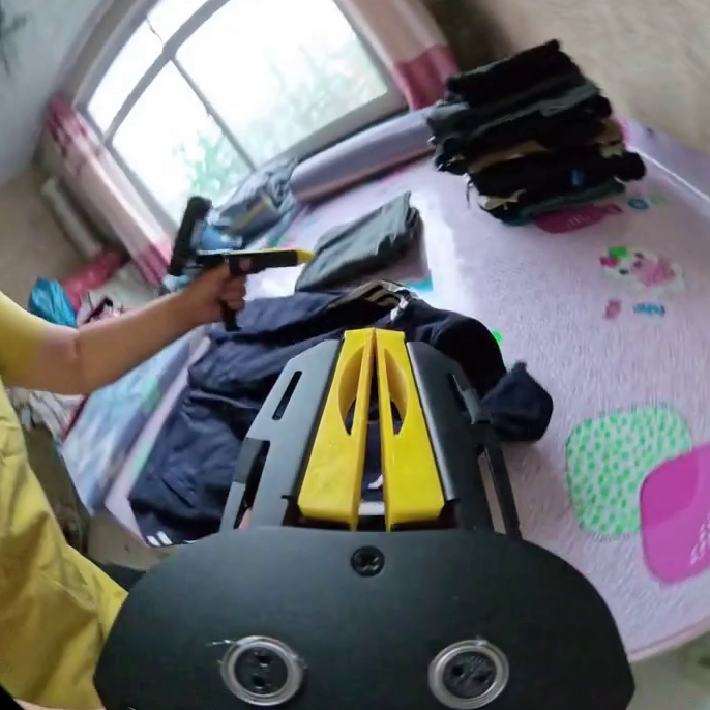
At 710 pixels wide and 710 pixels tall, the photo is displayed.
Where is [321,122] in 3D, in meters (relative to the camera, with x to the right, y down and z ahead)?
(-0.252, -1.605, 1.635)

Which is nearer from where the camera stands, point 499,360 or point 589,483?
point 589,483

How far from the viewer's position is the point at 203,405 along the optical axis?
64.5 cm

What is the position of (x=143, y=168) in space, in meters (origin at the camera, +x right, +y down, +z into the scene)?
(-2.095, -1.764, 2.045)

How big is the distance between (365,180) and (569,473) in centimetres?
157.2

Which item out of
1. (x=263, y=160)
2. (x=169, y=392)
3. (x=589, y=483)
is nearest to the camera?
(x=589, y=483)

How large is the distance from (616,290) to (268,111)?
7.633ft

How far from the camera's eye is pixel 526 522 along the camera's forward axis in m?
0.230

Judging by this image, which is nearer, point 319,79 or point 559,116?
point 559,116

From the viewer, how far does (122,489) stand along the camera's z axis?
62.6 cm

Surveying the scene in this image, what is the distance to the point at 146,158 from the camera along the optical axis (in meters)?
1.966

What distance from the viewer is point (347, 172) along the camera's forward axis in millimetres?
1346

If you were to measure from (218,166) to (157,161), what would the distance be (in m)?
0.730

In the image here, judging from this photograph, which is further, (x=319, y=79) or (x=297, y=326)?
(x=319, y=79)

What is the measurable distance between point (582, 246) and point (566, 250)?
1.29 inches

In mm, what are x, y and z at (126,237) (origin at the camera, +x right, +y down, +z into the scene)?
(-2189, -1068, 2149)

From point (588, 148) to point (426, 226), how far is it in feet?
1.481

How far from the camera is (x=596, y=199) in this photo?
44.1 cm

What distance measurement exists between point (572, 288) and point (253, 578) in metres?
0.499

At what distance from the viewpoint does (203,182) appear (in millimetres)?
2139

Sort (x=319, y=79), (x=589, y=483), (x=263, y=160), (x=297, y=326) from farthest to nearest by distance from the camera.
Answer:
(x=263, y=160) > (x=319, y=79) > (x=297, y=326) > (x=589, y=483)

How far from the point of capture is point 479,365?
1.165 feet

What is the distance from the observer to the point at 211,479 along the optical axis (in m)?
0.422
